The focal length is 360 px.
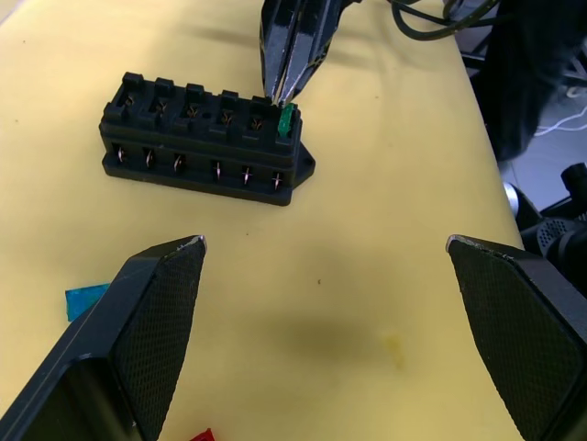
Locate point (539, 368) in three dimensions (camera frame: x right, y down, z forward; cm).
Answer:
(4.5, 2.7, 6.5)

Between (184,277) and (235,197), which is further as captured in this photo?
(235,197)

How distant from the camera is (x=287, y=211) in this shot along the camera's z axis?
0.18m

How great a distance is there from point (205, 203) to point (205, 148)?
0.03m

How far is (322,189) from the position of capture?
0.19 meters

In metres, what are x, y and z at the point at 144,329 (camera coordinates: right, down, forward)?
(-0.027, 0.020, 0.065)

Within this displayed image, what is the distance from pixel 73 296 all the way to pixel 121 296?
0.10 metres

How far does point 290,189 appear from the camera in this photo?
181 millimetres

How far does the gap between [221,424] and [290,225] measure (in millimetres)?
91

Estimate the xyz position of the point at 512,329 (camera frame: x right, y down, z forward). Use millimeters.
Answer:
(45, 23, 75)

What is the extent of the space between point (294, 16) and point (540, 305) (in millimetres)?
155

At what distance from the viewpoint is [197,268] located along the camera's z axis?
97mm

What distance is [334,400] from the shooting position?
0.443 feet

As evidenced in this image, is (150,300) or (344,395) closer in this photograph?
(150,300)

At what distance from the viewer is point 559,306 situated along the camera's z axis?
0.06 meters

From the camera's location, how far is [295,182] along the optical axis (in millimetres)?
188

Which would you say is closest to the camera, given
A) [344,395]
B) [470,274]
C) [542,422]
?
[542,422]

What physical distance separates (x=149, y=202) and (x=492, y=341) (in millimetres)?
154

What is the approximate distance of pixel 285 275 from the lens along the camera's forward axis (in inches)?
6.41

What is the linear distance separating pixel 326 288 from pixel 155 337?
3.93 inches

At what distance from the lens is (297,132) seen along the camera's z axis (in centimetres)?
17.2

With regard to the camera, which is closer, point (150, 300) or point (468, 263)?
point (150, 300)

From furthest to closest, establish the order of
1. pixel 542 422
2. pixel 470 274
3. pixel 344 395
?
pixel 344 395 > pixel 470 274 > pixel 542 422
